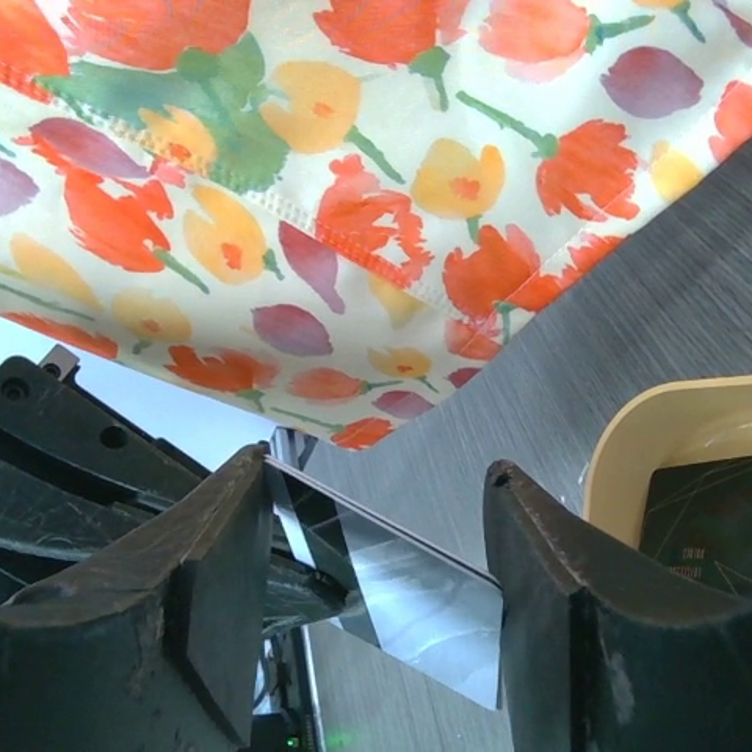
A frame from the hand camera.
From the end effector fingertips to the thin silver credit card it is 3 centimeters.
